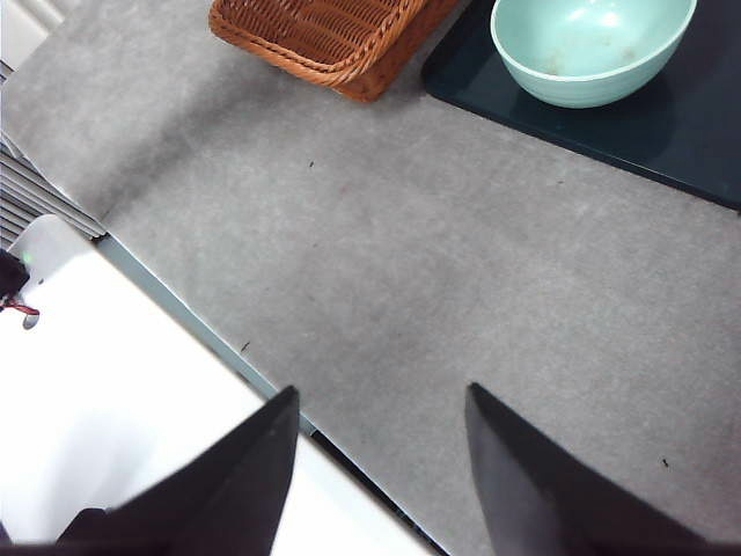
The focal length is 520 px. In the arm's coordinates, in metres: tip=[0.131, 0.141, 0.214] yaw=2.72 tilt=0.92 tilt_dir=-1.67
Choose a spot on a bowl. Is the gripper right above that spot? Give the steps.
Bowl: pixel (591, 48)
Spot straight below the gripper: (514, 487)
Gap right in the image ≈ 0.088 m
Gap up in the image ≈ 0.292 m
Image right, in the arm's axes = (cos(yaw), sin(yaw)) = (cos(2.72), sin(2.72)) = (-0.912, 0.409)
Image up, in the arm's axes = (-sin(yaw), cos(yaw)) = (-0.409, -0.912)
Move = gap right × image right + gap up × image up = 0.088 × (-0.912, 0.409) + 0.292 × (-0.409, -0.912) = (-0.200, -0.230) m
Target = tip + move = (0.131, 0.141) + (-0.200, -0.230) = (-0.069, -0.089) m
Distance to move = √((-0.200)² + (-0.230)²) = 0.305 m
Lined up (within 0.02 m)? 0.305 ≥ 0.02, so no
